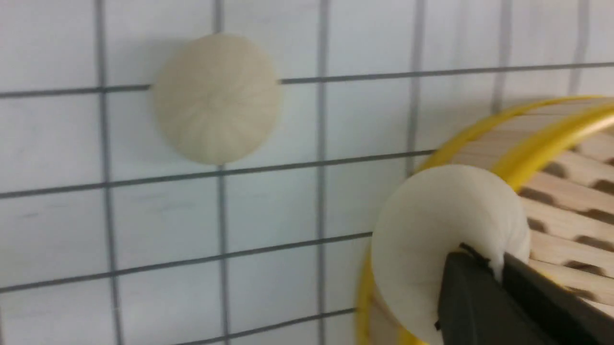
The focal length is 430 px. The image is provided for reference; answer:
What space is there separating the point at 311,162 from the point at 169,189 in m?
0.067

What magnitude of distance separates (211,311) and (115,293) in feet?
0.143

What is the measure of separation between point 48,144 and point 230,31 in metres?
0.090

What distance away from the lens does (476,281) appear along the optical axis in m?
0.099

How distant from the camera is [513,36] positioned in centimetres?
22.7

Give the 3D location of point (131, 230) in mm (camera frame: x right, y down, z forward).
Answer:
(-79, 23, 193)

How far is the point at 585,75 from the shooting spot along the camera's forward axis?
0.798 ft

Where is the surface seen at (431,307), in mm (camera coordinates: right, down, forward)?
(34, 36, 121)

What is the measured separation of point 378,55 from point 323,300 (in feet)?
0.413

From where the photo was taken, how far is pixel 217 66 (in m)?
0.162

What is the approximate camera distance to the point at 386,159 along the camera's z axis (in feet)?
0.722

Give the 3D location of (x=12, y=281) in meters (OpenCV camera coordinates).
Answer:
(-0.126, 0.044, 0.184)

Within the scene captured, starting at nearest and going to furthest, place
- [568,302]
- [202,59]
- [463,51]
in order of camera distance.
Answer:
[568,302]
[202,59]
[463,51]

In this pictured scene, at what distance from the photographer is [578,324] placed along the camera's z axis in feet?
0.276

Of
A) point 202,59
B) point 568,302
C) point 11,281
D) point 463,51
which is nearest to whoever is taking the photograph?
point 568,302

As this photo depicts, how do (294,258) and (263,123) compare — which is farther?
(294,258)

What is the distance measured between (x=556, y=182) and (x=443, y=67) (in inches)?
3.14

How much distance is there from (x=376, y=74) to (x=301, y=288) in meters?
0.112

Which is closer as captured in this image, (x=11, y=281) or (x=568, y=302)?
(x=568, y=302)

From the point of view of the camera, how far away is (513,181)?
166mm

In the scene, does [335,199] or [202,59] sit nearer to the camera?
[202,59]

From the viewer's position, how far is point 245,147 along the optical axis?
0.174 metres

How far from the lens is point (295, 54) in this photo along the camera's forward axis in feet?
0.658
